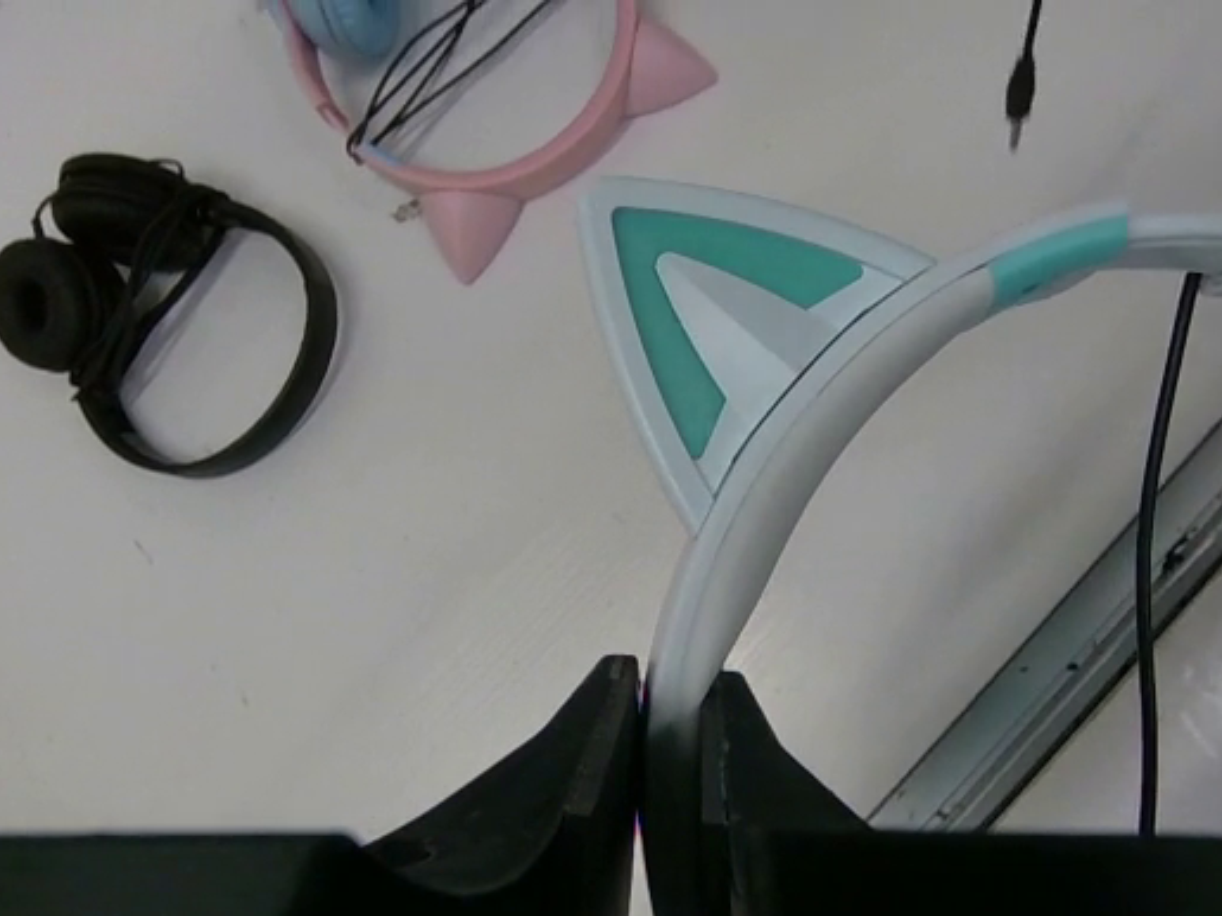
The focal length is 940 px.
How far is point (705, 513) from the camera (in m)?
0.13
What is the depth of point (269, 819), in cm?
47.1
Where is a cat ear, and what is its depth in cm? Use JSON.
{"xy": [722, 290], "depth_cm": 12.9}
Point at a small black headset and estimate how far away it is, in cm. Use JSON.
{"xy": [62, 309], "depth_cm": 46.7}
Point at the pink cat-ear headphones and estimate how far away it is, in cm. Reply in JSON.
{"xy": [468, 207], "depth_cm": 47.2}
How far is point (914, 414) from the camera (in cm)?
45.0
